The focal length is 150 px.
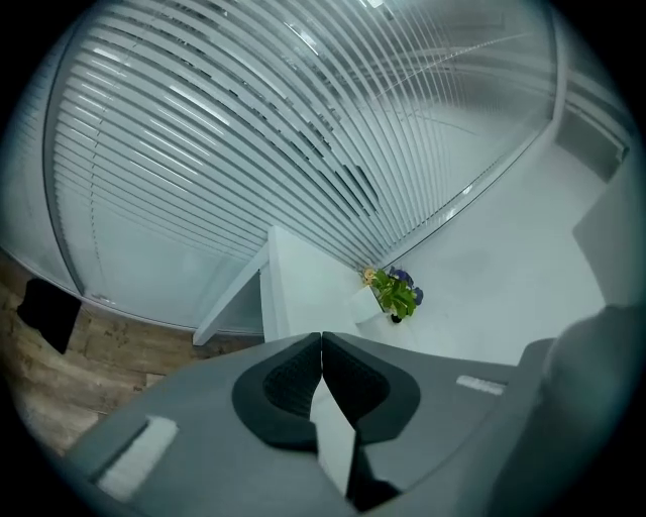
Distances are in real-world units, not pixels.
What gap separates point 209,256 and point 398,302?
1.474ft

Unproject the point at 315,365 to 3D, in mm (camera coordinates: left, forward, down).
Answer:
(6, 94, 77)

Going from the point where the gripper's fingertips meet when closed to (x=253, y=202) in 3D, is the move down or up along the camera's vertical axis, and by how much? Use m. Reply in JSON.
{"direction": "up", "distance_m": 0.162}

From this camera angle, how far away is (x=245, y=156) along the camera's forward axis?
0.212 m

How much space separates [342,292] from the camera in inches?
13.93

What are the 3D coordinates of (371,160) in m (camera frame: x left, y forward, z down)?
(-0.105, 0.293, -0.212)

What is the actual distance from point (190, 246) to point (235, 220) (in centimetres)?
13.8

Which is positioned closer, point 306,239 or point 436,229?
point 306,239

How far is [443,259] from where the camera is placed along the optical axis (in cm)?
72.0

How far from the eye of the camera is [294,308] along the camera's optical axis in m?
0.203

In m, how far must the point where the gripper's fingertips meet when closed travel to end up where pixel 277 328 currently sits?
0.120

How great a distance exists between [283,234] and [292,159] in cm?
14.8

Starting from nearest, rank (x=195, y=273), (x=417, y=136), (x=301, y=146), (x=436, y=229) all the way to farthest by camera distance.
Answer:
(x=301, y=146) < (x=417, y=136) < (x=195, y=273) < (x=436, y=229)

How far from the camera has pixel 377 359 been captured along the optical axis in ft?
0.206

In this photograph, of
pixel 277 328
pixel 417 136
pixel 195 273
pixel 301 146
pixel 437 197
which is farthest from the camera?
pixel 437 197

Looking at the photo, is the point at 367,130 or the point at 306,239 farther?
the point at 306,239

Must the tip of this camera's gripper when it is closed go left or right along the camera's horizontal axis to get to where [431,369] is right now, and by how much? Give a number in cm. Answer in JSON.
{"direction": "right", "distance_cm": 3.9}

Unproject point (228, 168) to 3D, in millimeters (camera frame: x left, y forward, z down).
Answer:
(164, 215, -153)

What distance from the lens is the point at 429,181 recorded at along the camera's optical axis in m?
0.393

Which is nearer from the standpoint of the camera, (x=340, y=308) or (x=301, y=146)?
(x=301, y=146)

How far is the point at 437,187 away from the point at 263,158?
534 millimetres

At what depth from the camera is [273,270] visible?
0.243 meters

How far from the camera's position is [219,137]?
17.4 cm

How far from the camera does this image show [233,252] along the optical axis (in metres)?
0.351

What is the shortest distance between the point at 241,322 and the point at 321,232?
628mm

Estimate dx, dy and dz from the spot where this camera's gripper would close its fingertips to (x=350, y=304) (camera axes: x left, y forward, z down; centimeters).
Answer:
(-5.2, 21.7, 5.3)
